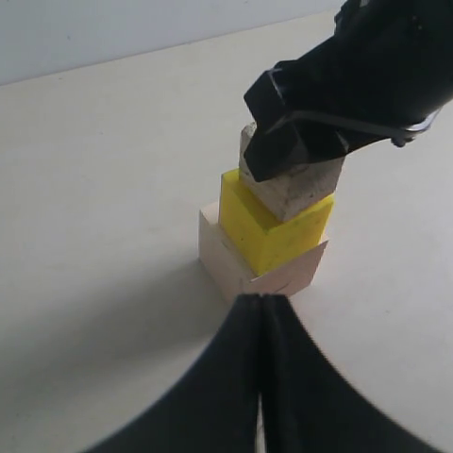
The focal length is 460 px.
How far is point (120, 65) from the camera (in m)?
0.616
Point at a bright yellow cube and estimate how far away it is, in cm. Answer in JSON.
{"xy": [267, 243], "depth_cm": 32.1}
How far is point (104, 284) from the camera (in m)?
0.424
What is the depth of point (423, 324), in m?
0.434
